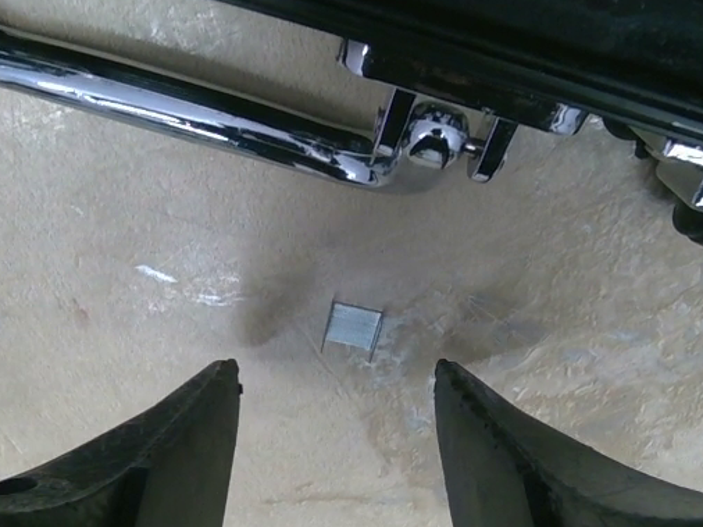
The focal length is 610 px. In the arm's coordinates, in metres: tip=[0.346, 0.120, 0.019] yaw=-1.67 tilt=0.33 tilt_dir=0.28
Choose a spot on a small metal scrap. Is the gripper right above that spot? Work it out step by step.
Small metal scrap: pixel (356, 321)
Where the gripper would land: (339, 376)
Error right in the picture ≈ 0.004 m
Error up in the picture ≈ 0.018 m
Picture right, in the arm's axes = (cos(yaw), sin(yaw)) = (cos(-1.67), sin(-1.67)) = (-0.099, -0.995)
Picture up, in the arm's axes = (-sin(yaw), cos(yaw)) = (0.995, -0.099)
Move = error right × picture right + error up × picture up = 0.004 × (-0.099, -0.995) + 0.018 × (0.995, -0.099) = (0.018, -0.006) m
Goal = tip + move = (0.346, 0.120) + (0.018, -0.006) = (0.364, 0.114) m
Distance to move = √(0.018² + (-0.006)²) = 0.019 m
Lined up (within 0.02 m)? 0.019 < 0.02, so yes
